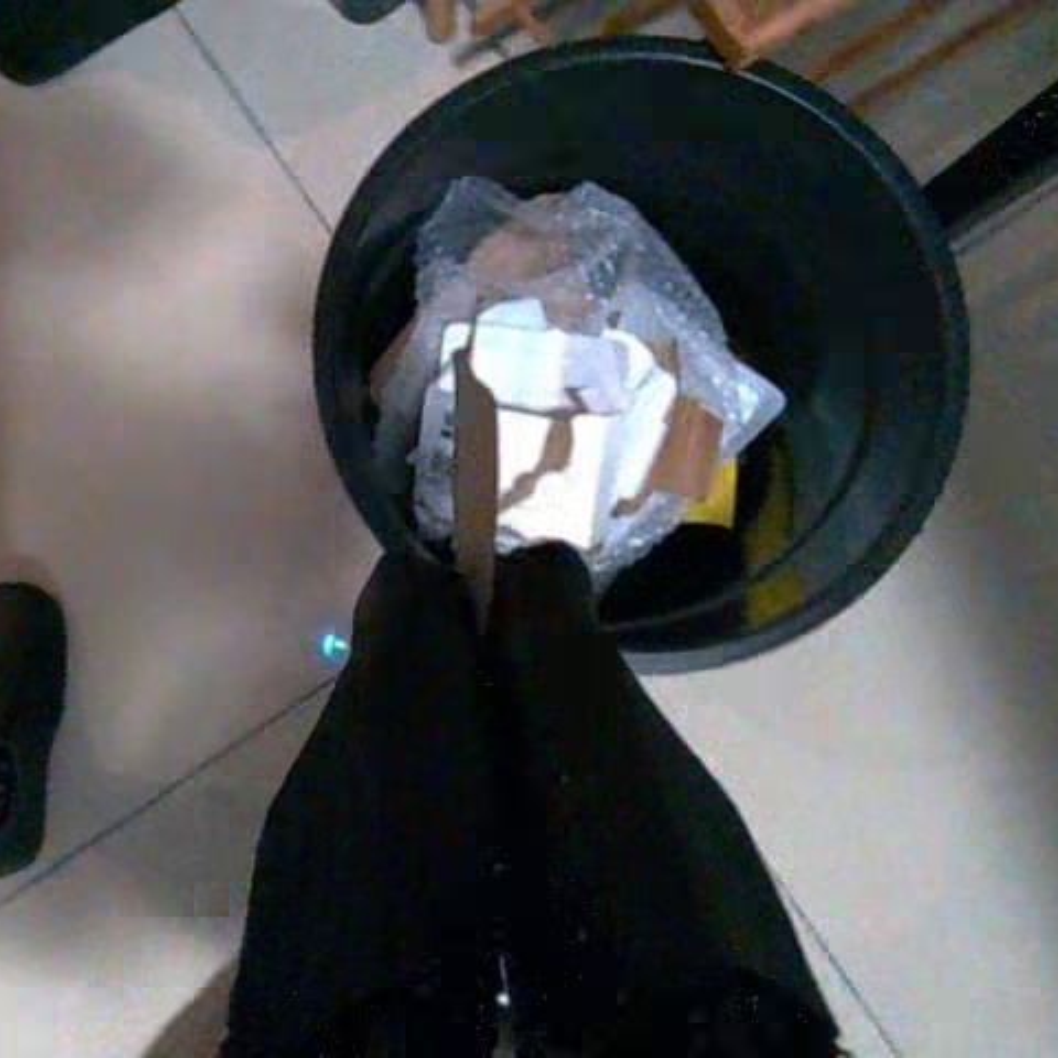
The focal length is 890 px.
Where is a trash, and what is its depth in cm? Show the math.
Pixel: (569, 309)
Opposite edges: (416, 248), (672, 528)
Size in pixels = √((672 - 416)² + (528 - 248)²) = 379 px
Real size ≈ 18.1 cm
Distance from the camera = focal length × real size / size in pixels = 890 × 18.1 / 379 = 42.5 cm
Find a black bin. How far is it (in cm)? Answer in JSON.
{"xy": [814, 243], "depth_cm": 41.2}
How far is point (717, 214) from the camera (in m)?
0.436
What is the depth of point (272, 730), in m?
0.585
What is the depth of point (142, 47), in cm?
61.9
